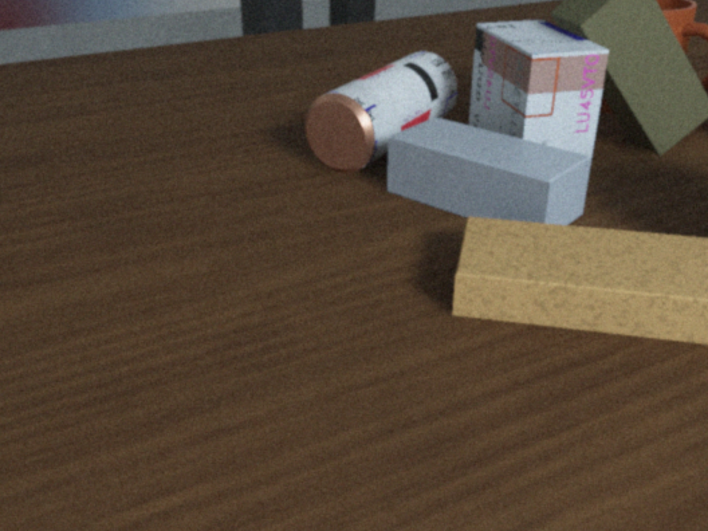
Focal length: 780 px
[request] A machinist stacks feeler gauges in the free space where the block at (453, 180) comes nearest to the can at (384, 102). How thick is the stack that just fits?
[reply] approximately 1.9 cm
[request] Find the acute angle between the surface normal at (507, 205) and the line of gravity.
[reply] approximately 90°
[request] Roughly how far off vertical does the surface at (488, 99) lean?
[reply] approximately 0°
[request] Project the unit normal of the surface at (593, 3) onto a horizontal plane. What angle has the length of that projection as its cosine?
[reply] approximately 51°
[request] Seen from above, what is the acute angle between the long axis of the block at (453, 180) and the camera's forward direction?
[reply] approximately 49°
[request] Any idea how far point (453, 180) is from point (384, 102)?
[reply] approximately 8.7 cm
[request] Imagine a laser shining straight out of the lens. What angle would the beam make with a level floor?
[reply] approximately 29°
